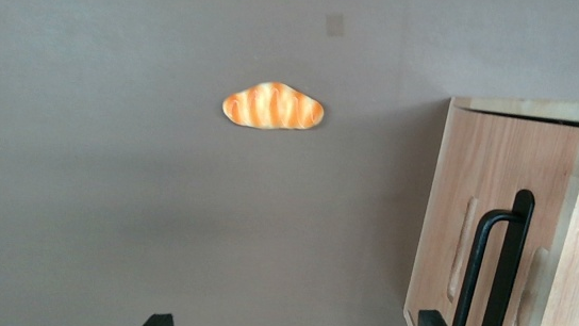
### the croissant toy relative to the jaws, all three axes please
Left 57mm, up 69mm, forward 403mm

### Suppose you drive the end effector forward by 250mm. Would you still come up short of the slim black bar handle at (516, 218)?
No

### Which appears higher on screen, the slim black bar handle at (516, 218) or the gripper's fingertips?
The slim black bar handle at (516, 218)

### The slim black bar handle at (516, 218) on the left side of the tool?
No

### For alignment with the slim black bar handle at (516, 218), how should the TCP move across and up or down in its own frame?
Right 173mm, down 20mm

